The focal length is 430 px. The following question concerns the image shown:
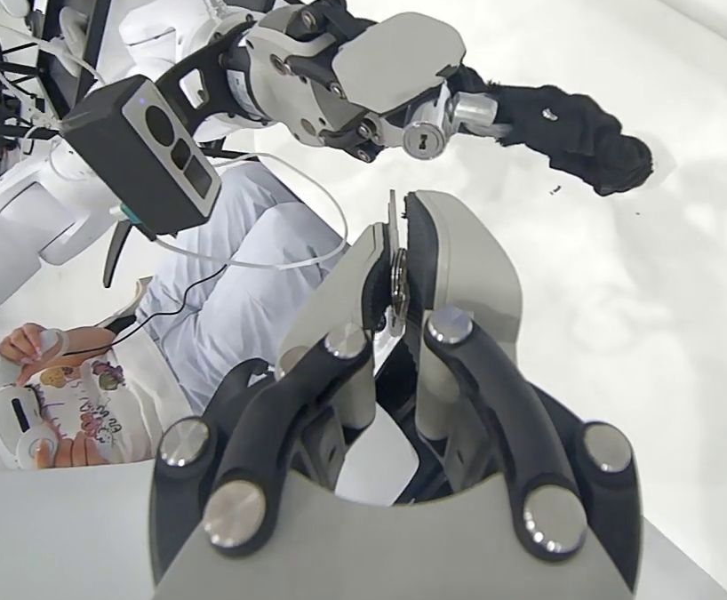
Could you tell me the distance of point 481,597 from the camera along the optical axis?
0.057 metres

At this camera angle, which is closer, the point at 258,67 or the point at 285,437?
the point at 285,437

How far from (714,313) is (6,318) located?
558.4cm

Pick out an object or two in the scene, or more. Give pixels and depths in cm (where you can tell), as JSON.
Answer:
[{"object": "keyhole", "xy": [424, 140], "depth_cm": 16.2}, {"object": "key", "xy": [392, 214]}]

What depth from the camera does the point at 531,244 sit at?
1.398ft

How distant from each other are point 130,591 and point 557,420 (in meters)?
0.342

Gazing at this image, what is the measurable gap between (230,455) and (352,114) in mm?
184

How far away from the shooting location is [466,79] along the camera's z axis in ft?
0.540

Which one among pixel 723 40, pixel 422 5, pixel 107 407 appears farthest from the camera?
pixel 107 407

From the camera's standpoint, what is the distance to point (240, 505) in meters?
0.065

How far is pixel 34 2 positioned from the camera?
2.252 m

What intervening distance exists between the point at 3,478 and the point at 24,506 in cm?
2.6

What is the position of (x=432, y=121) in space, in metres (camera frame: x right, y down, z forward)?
(0.026, -0.070, 0.157)

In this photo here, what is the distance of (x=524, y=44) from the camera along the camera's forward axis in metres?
0.386

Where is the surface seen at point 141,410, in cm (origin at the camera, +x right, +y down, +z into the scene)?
(-40.7, 19.8, 86.7)

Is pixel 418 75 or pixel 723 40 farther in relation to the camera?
pixel 723 40

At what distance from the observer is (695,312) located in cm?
34.1

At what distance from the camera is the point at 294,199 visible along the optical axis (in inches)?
36.00
